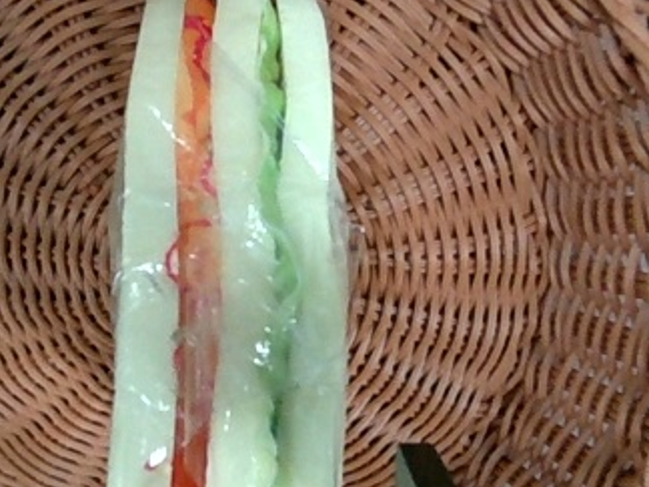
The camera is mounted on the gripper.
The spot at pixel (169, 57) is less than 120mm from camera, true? no
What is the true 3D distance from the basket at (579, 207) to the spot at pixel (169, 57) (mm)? 126mm
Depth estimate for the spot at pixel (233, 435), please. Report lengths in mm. 152mm
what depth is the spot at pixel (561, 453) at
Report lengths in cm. 24.4cm
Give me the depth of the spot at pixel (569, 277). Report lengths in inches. 9.5in
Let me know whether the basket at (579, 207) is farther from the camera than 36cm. no
